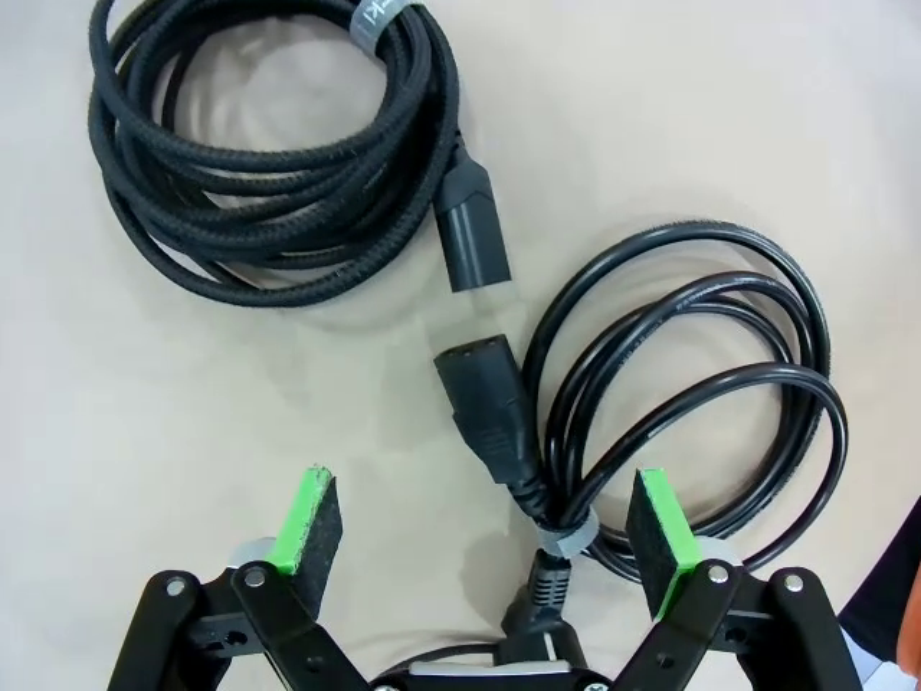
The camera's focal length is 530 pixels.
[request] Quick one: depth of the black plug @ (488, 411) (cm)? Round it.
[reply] 15 centimetres.
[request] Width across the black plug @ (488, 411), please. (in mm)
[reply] 23 millimetres.
